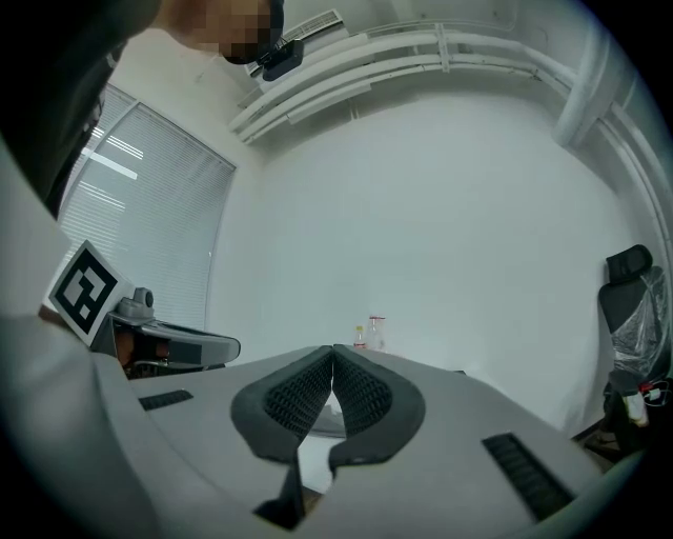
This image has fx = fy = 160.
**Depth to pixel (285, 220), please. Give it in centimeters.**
111.9 cm

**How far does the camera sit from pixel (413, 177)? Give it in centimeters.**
78.0 cm

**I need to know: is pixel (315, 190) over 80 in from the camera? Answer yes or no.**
no

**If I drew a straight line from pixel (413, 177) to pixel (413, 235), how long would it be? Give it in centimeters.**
36.3 cm

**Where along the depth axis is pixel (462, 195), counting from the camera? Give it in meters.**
0.650 m

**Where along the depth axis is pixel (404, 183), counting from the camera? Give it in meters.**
0.796 m

